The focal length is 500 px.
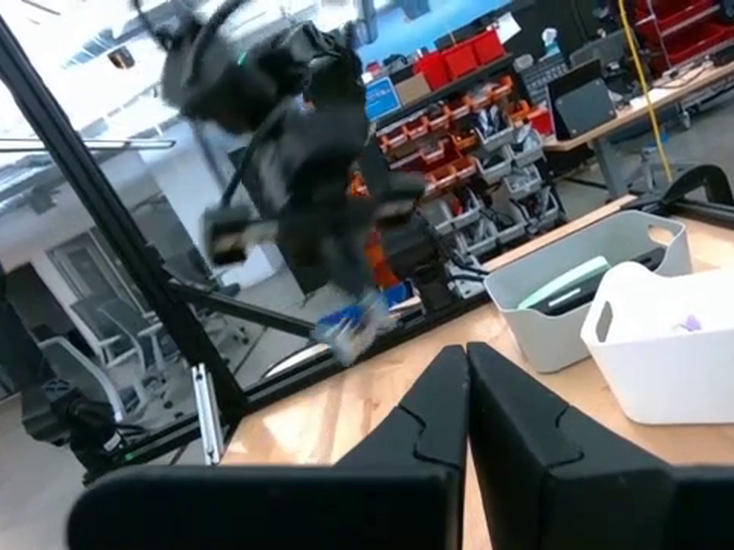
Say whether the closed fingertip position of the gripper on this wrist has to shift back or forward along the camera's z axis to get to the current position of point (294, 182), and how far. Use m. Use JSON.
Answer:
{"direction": "forward", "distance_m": 0.265}

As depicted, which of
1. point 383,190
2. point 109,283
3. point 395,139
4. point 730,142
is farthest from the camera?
point 109,283

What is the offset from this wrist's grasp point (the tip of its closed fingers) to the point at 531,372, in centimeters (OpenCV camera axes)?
(15.2, 8.3, 39.8)

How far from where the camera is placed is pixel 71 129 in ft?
2.364

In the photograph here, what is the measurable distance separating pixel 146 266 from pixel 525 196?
1.977 meters

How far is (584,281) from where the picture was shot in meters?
0.512

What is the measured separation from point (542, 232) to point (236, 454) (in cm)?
204.8

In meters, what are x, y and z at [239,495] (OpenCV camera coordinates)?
(-0.009, 0.016, 0.036)

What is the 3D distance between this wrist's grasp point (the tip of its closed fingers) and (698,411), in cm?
31.5

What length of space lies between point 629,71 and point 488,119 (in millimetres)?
1231

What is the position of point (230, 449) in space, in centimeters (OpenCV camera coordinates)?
(-18.9, 24.4, 70.8)

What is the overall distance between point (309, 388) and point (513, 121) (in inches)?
78.62

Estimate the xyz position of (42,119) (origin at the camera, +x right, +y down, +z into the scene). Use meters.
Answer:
(-0.430, -0.207, 0.700)

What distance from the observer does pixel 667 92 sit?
223.8 centimetres

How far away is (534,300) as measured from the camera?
1.818ft

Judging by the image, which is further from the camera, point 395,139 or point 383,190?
point 395,139

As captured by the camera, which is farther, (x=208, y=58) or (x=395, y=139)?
(x=395, y=139)

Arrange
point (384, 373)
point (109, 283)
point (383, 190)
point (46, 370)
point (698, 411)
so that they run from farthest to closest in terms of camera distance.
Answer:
point (109, 283), point (46, 370), point (384, 373), point (383, 190), point (698, 411)

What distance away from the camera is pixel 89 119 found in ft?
14.539

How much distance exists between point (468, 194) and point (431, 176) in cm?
20.2

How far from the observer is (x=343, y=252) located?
15.00 inches

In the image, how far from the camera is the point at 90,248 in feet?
14.631

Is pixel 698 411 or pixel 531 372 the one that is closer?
pixel 698 411

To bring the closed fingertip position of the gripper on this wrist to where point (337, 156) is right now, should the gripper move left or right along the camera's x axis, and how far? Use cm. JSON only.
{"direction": "left", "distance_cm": 4.2}

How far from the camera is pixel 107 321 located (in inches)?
160.64

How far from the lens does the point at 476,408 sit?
8.4 centimetres

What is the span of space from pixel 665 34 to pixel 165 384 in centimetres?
478.0
